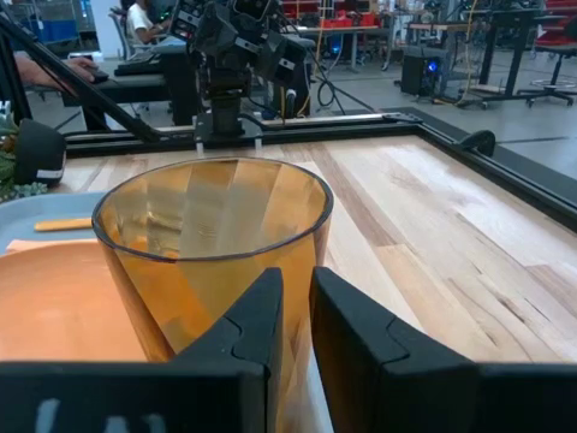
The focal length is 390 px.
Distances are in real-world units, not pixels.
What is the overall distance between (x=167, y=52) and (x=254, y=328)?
3.664 feet

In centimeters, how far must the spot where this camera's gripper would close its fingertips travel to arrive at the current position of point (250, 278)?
1.5

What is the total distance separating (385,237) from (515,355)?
172 mm

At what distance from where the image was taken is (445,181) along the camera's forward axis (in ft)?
1.870

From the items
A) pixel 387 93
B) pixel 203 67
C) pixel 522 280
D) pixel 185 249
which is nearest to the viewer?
pixel 185 249

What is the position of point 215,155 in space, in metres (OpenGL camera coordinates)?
(-0.128, 0.106, -0.676)

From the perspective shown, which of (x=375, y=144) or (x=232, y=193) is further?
(x=375, y=144)

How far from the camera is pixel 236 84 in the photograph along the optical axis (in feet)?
2.154

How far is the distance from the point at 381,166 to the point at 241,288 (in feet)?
1.764

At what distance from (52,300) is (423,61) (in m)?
4.866

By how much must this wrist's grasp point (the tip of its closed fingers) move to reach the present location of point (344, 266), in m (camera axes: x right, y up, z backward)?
(0.051, -0.029, -0.275)

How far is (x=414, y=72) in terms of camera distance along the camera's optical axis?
4617 mm

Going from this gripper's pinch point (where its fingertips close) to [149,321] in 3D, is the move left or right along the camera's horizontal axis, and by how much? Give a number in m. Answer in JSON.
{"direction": "left", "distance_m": 0.047}

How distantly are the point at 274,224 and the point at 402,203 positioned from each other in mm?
363

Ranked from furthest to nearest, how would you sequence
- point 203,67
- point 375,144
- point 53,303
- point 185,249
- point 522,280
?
point 375,144, point 203,67, point 522,280, point 53,303, point 185,249

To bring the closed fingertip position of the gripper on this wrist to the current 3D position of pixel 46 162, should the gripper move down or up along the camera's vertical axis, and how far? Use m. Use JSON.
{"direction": "up", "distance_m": 0.093}

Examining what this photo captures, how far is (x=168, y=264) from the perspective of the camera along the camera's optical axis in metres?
0.109

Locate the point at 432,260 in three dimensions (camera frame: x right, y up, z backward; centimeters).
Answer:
(14.1, -4.3, -39.5)

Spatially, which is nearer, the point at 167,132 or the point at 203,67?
the point at 203,67

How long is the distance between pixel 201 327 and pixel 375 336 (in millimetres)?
67

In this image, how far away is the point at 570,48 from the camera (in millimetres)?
3928

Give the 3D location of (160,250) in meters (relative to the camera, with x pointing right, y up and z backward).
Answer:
(-0.056, -0.015, -0.166)

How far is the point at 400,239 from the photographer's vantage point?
42.8 centimetres

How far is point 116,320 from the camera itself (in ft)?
0.982

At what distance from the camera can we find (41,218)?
0.456 meters

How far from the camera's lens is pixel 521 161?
2.025 ft

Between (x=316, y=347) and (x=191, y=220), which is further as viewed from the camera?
(x=191, y=220)
